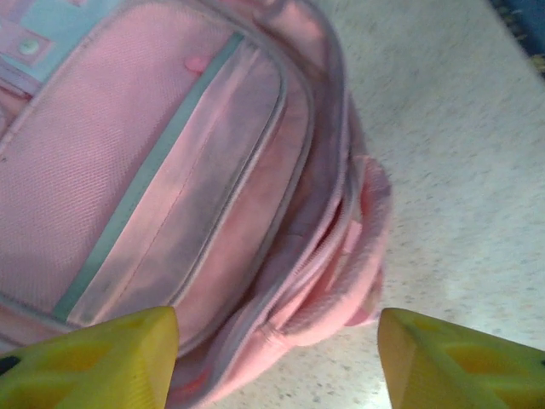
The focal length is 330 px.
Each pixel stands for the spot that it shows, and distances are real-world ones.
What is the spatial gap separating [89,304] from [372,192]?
181 millimetres

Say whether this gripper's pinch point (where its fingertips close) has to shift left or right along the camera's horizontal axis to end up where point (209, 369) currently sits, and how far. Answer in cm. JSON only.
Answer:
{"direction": "left", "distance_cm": 3.6}

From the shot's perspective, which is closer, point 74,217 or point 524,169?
point 74,217

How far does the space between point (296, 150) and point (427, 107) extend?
0.594ft

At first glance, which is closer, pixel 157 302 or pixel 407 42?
pixel 157 302

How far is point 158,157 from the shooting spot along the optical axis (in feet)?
0.657

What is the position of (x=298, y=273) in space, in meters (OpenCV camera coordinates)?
(0.015, 0.041, 0.194)

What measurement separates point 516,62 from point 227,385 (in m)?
0.411

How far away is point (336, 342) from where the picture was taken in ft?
0.838

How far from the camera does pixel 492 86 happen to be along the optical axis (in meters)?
0.335

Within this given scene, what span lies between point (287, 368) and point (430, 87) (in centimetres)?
29.0

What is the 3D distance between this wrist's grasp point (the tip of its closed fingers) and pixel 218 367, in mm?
102

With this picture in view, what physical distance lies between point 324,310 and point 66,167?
177mm

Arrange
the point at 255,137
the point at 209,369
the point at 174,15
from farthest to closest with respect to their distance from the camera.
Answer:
the point at 174,15, the point at 255,137, the point at 209,369

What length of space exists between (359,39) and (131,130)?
246mm

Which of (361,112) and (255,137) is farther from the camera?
(361,112)

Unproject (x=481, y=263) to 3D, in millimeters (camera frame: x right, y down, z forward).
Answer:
(181, 52, 285)

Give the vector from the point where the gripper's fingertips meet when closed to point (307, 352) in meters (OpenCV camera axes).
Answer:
(0.026, 0.079, 0.158)

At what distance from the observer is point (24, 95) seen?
21.5cm

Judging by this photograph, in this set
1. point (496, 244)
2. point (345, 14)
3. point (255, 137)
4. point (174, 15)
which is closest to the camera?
point (255, 137)

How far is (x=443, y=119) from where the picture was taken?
31.8cm

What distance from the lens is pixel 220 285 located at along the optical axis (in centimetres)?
19.7

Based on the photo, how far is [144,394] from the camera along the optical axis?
7.2 cm

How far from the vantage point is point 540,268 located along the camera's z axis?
28.9 centimetres

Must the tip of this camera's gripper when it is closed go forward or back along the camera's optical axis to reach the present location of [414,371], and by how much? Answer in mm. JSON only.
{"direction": "back", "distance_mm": 23}

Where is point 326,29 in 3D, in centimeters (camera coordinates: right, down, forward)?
(3.8, -12.3, 23.1)

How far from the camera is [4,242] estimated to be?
18.4 cm
